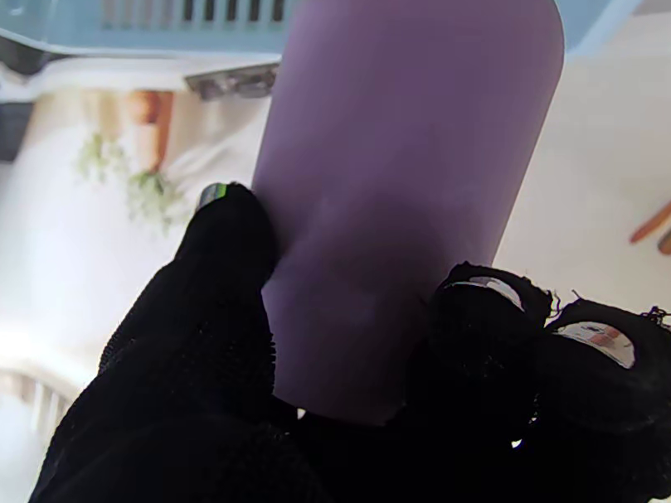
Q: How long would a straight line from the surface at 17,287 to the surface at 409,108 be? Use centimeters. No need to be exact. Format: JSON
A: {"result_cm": 106}
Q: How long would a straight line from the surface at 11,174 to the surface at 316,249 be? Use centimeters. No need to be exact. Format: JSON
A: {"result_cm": 108}
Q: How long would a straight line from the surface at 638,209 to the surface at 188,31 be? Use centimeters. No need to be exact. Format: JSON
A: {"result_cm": 38}
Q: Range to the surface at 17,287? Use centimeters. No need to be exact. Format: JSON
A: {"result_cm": 91}
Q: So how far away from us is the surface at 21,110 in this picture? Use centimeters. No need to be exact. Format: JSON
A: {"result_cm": 93}
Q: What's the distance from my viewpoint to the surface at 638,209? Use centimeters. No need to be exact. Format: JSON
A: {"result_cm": 36}
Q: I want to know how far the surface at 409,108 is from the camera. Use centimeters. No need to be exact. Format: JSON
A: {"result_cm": 10}
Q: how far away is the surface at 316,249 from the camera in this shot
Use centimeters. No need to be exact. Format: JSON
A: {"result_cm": 11}
